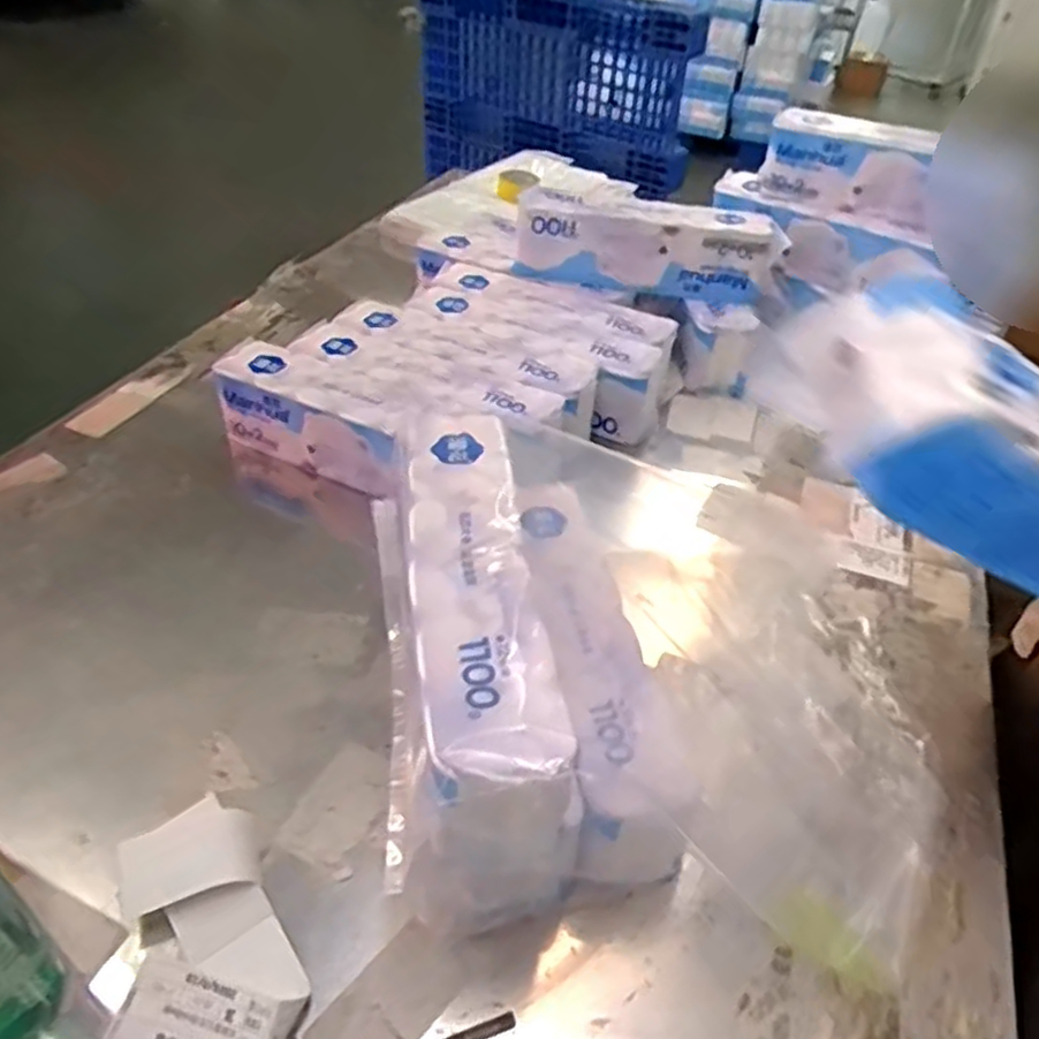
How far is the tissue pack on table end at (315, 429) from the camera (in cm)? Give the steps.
Edge pixels: (212, 376), (395, 448)
Physical span ≈ 29.5 cm
Span in pixels = sqrt((395 - 212)^2 + (448 - 376)^2) = 197 px
Focal length ≈ 800 px
Distance = focal length * physical span / span in pixels = 800 * 29.5 / 197 = 119.8 cm
